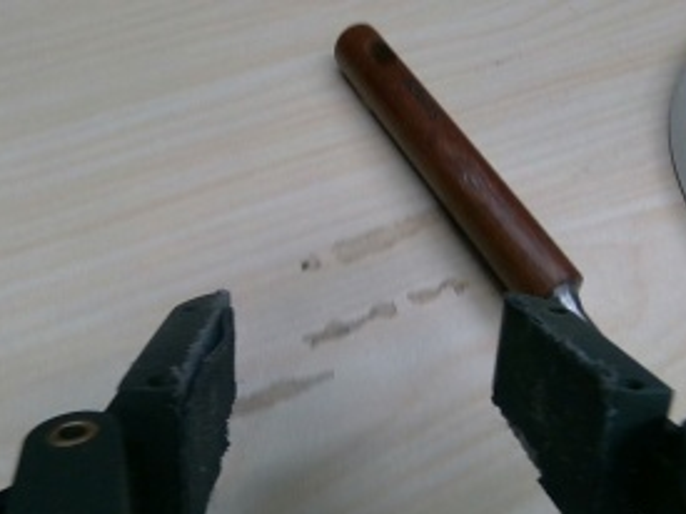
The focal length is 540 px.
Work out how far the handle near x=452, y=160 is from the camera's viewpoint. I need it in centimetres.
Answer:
16.8
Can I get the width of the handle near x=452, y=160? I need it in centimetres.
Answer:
1.8
